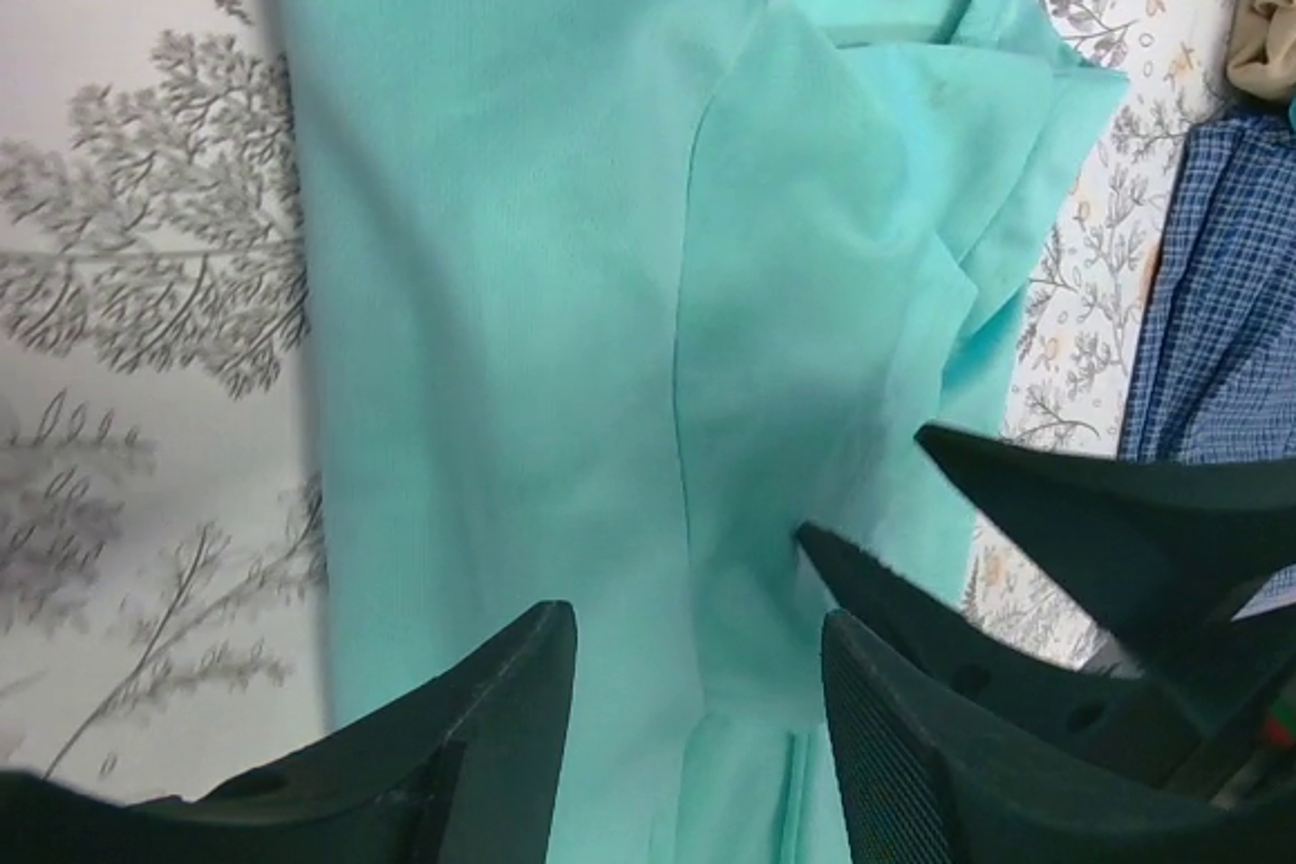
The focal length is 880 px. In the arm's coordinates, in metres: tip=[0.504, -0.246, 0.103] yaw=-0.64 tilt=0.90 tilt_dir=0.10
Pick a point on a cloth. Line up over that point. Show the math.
Cloth: pixel (1285, 14)
Going straight down, the gripper lands at: (520, 540)
Gap right in the image ≈ 0.370 m
Gap up in the image ≈ 0.148 m
Image right, in the arm's axes = (cos(yaw), sin(yaw)) = (cos(-0.64), sin(-0.64)) = (0.802, -0.597)
Image up, in the arm's axes = (-sin(yaw), cos(yaw)) = (0.597, 0.802)
Move = gap right × image right + gap up × image up = 0.370 × (0.802, -0.597) + 0.148 × (0.597, 0.802) = (0.385, -0.102) m
Goal = tip + move = (0.504, -0.246) + (0.385, -0.102) = (0.889, -0.348) m
Distance to move = √(0.385² + (-0.102)²) = 0.398 m
Lined up already (within 0.02 m)? 0.398 ≥ 0.02, so no
